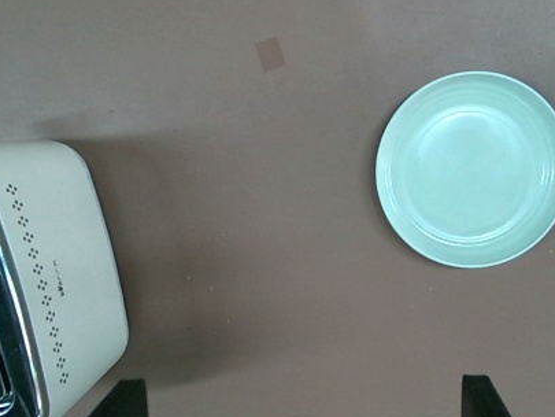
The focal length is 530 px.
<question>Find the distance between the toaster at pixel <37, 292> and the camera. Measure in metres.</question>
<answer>Maybe 0.412 m.</answer>
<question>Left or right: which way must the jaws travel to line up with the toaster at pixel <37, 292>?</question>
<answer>left</answer>
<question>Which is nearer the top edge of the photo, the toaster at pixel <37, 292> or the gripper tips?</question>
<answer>The toaster at pixel <37, 292> is nearer the top of the photo than the gripper tips.</answer>
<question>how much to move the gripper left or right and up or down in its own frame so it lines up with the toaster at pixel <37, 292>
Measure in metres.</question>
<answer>It's 0.227 m to the left and 0.041 m down.</answer>
